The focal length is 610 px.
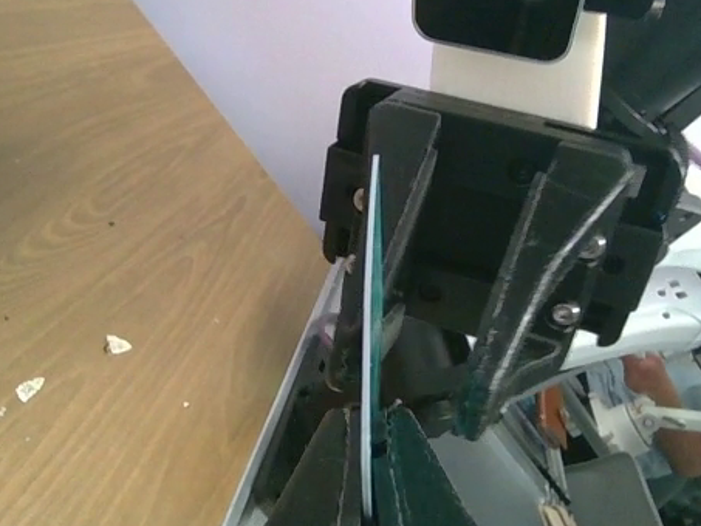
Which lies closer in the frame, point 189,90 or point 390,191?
point 390,191

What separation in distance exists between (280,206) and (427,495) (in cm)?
61.0

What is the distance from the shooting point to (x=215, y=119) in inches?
25.12

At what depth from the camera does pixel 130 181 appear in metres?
0.47

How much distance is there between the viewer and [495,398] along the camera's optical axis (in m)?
0.11

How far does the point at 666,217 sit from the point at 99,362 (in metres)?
0.32

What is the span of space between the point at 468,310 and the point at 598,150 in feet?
0.20

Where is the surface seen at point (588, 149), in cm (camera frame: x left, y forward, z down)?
(-6.0, 15.0, -2.9)

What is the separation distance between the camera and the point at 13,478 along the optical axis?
11.50 inches

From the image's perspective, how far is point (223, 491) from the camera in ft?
1.31

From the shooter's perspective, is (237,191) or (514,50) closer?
(514,50)

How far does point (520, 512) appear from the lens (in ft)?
2.57

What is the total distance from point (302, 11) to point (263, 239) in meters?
0.24

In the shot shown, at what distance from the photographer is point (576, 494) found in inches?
36.75

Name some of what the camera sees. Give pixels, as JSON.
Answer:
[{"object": "card", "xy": [372, 316]}]

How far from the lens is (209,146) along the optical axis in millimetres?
598

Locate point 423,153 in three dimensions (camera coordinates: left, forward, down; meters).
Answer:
(-0.018, 0.151, -0.027)

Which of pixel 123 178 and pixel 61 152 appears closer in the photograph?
pixel 61 152
